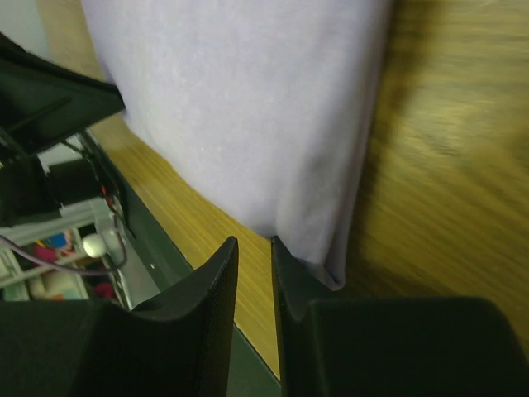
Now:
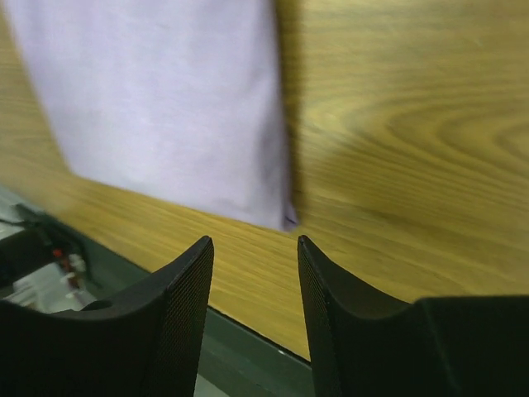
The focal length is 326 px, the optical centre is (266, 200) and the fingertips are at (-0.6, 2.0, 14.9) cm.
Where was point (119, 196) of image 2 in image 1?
[155, 153]
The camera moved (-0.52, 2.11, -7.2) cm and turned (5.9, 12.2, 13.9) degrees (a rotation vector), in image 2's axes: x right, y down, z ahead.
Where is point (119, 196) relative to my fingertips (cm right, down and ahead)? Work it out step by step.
In image 1: (155, 153)
Lens distortion: small
With the camera's turn undone = (155, 153) rotated by (-5.9, -12.2, -13.9) degrees = (67, 223)
Disparity in x = 67 − 119 = -52 px
Pixels from centre = 67 − 266 = -199 px
Depth = (focal length × move right − pixels from centre × move ahead) / disparity = (326 × (-0.52) − (-199) × (-7.2)) / (-52) = (-169.52 − 1432.8) / (-52) = -1602.32 / (-52) = 30.8 cm
Right of the camera = (x − centre x) × depth / focal length = (119 − 266) × 30.8 / 326 = -13.9 cm
Down from the camera = (y − centre y) × depth / focal length = (196 − 200) × 30.8 / 326 = -0.4 cm
From the fingertips = (right, down, depth) − fingertips = (-13.9, -0.4, 30.8) − (-0.6, 2.0, 14.9) = (-13.3, -2.4, 15.9) cm
Would closing now pinch that exact spot? no
